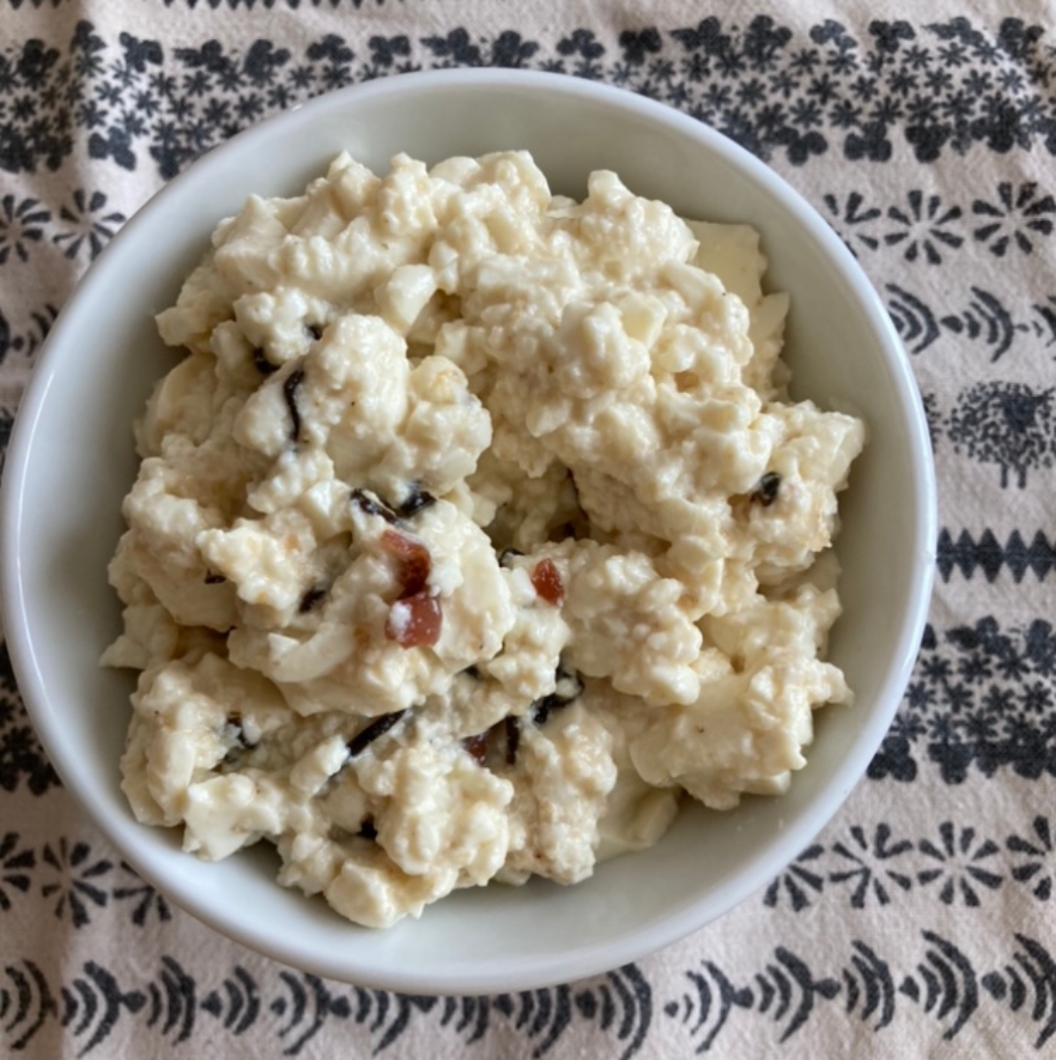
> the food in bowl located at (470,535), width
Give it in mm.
110mm
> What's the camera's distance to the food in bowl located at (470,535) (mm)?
260mm
